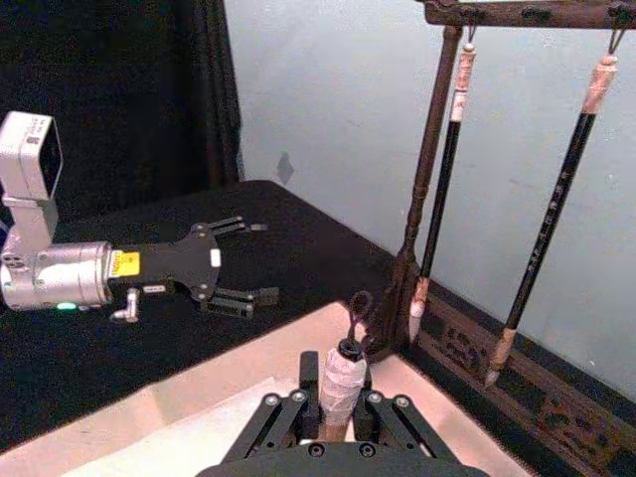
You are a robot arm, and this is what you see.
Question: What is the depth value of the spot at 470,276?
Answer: 20.4 inches.

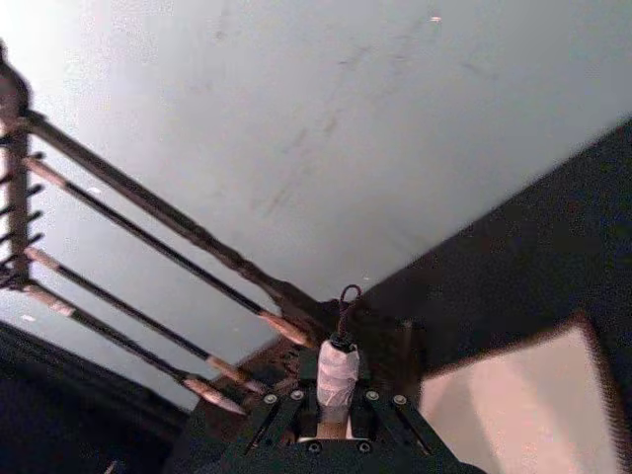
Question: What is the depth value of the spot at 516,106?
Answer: 11.8 inches.

